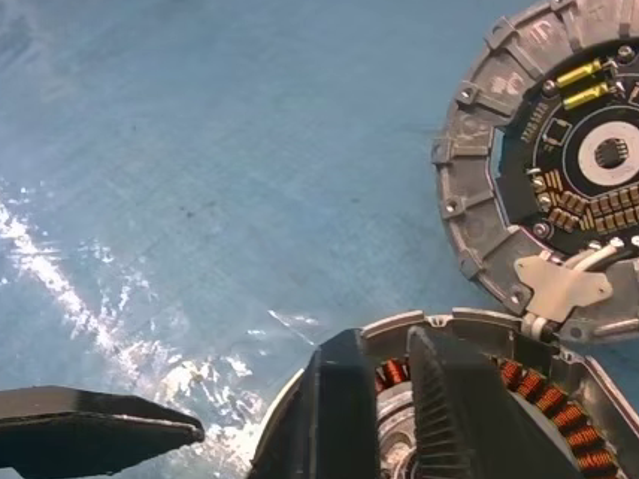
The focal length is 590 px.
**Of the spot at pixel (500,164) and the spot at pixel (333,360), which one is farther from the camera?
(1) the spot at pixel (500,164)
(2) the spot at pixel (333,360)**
1

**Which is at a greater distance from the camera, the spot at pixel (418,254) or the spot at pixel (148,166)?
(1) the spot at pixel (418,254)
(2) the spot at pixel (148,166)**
2

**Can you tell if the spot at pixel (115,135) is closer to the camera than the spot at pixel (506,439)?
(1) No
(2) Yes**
1

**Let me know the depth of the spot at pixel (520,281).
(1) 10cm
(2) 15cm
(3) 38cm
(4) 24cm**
2

